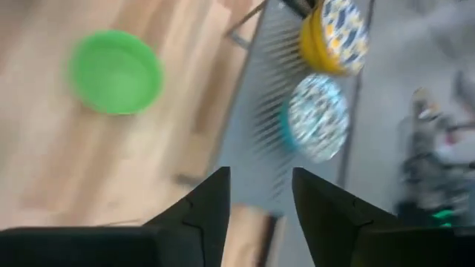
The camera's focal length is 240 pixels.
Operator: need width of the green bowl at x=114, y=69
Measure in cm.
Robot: It's about 13.1 cm across.
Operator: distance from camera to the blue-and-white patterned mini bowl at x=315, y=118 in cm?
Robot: Roughly 39.8 cm.
